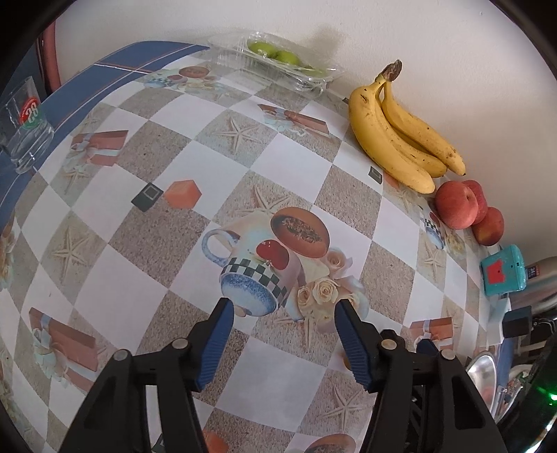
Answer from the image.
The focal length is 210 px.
Depth estimate for pixel 402,251, please. Tell me briefly.
203mm, roughly.
distance camera pixel 377,135
Tell me briefly.
Roughly 217mm.
the depth at pixel 130,100? Tell me briefly.
Around 170mm.
How do pixel 422,188 and pixel 248,189 compare, which is closer to the camera? Tell me briefly.
Should be pixel 248,189.
